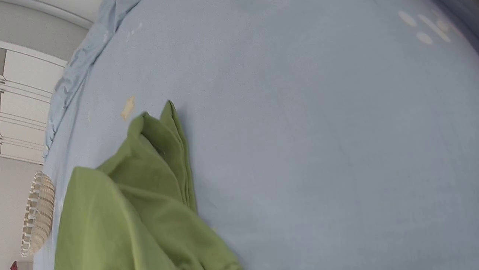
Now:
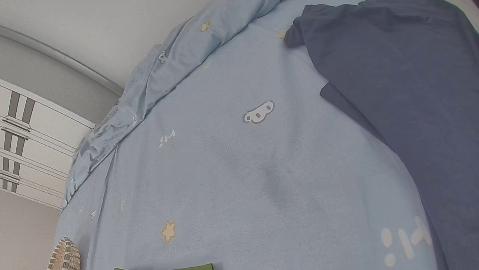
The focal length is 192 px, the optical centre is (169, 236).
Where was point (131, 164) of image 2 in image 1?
[100, 74]
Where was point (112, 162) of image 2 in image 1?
[84, 84]
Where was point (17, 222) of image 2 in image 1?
[6, 184]
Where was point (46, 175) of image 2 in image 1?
[28, 128]
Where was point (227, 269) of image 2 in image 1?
[193, 104]
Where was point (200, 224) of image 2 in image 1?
[161, 78]
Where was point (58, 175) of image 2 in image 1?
[41, 126]
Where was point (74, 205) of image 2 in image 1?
[53, 147]
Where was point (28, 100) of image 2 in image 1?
out of view
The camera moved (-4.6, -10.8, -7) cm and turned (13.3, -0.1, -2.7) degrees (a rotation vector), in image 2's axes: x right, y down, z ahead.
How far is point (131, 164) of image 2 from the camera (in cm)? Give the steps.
Match in image 1: (100, 74)
Lens distortion: too large to triangulate
Depth: about 53.4 cm
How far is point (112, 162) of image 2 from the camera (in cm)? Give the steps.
Match in image 1: (84, 84)
Lens distortion: too large to triangulate
Depth: about 68.1 cm
